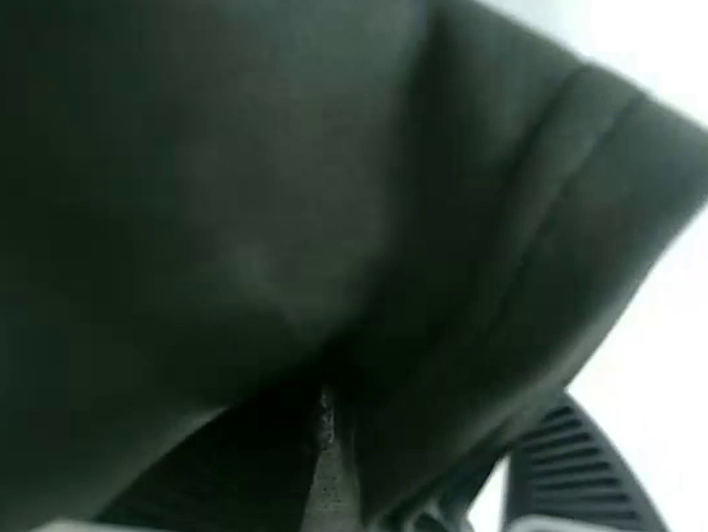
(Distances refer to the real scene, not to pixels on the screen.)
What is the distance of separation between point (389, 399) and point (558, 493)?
3.6cm

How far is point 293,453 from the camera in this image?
3.81 inches

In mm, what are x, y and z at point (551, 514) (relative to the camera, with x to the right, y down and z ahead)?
(28, 35, 82)

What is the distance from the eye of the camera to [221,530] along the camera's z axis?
0.080m

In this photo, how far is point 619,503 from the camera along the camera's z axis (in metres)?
0.083

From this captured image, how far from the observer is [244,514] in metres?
0.083

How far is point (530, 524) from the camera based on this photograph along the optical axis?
0.077m

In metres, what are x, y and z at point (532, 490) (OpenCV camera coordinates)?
(0.026, 0.033, 0.086)

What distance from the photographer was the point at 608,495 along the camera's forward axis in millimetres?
85

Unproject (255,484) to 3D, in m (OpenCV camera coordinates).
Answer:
(-0.015, 0.033, 0.089)

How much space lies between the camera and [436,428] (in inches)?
4.01

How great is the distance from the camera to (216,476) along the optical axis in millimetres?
91

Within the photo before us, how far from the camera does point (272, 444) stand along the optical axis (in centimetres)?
9.9
